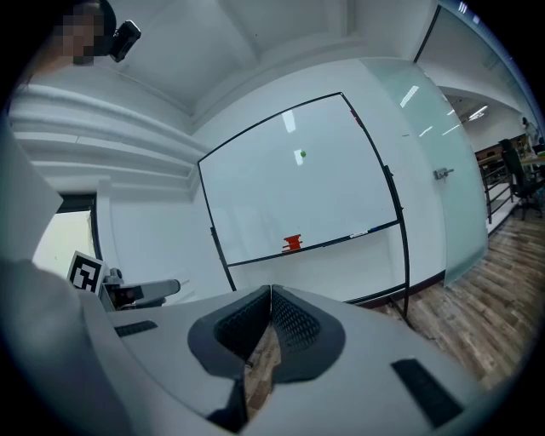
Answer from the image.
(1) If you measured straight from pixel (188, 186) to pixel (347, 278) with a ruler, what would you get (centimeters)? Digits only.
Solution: 200
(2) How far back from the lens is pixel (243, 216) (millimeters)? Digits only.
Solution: 858
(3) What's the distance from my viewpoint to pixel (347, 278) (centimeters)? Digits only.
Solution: 95
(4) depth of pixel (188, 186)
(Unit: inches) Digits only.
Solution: 58
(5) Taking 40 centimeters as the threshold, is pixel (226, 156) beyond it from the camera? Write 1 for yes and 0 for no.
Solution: 1
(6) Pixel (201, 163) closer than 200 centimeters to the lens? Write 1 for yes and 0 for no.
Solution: 1
